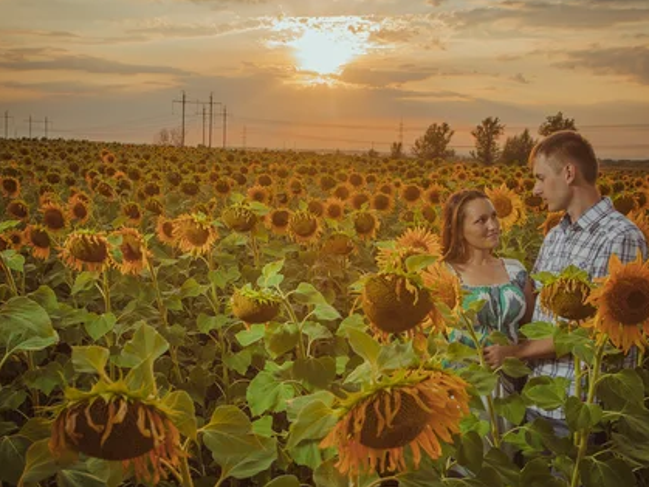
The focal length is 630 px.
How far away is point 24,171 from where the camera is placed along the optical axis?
13.8 metres

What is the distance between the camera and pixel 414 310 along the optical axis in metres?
2.00

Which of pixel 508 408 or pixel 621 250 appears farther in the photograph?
pixel 621 250

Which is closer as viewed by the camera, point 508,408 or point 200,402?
point 508,408

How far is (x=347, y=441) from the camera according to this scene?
1476mm

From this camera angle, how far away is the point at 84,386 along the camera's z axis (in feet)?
12.4

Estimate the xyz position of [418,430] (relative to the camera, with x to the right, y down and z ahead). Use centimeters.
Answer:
(22, 44, 151)

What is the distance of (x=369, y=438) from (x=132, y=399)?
0.54 meters

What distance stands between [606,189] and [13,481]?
10.7 metres

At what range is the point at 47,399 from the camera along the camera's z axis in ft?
15.2

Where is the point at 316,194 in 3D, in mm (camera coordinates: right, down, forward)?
(-150, -963, 12404)

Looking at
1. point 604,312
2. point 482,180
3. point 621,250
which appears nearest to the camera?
point 604,312

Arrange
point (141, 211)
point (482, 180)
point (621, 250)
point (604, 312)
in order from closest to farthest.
1. point (604, 312)
2. point (621, 250)
3. point (141, 211)
4. point (482, 180)

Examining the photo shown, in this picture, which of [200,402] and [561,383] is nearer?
[561,383]

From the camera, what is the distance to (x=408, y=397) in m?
1.45

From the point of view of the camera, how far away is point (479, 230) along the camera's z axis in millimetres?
4058

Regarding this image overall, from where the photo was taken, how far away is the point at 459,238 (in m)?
4.22

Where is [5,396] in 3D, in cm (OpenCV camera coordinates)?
(-154, 74, 309)

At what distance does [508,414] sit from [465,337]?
4.35 feet

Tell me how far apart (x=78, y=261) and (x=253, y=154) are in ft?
68.8

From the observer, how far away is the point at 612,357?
124 inches

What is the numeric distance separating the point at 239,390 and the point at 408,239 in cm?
145

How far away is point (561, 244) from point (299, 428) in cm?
304
